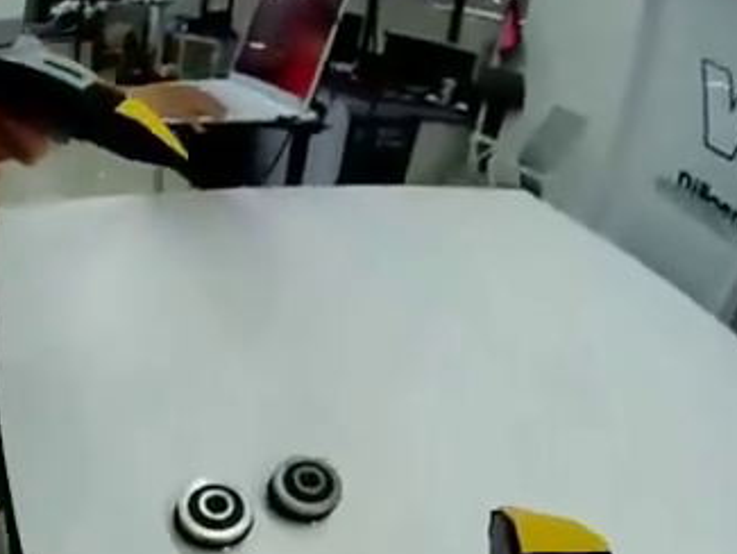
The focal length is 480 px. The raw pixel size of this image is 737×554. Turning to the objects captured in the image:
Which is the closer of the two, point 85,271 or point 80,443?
point 80,443

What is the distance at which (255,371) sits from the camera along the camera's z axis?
1.200ft

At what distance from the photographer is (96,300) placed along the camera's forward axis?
14.80 inches

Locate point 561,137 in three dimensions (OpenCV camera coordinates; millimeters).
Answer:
(1017, -688, 2254)

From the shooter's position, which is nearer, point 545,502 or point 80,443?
point 80,443

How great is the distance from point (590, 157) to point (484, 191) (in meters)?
1.445

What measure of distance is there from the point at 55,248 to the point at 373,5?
3915 mm

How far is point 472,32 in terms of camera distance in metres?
3.163

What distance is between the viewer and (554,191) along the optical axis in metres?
2.275

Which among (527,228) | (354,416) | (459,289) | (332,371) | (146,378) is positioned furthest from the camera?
(527,228)

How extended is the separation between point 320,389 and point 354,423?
4.1 cm

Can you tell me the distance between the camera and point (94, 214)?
513 mm

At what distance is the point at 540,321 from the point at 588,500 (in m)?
0.282

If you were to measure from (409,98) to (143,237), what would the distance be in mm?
2164

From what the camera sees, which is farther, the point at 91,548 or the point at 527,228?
the point at 527,228

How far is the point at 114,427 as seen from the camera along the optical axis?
271 millimetres

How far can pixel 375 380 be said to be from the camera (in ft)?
1.314

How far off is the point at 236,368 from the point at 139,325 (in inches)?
3.70

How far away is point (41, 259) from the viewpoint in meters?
0.401

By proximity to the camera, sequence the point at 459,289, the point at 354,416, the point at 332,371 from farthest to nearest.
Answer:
the point at 459,289 → the point at 332,371 → the point at 354,416

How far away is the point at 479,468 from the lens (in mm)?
341

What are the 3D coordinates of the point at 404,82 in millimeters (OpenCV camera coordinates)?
(264, -1163, 2758)

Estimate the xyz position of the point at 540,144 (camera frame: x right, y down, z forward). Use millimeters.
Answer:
(925, -668, 2332)
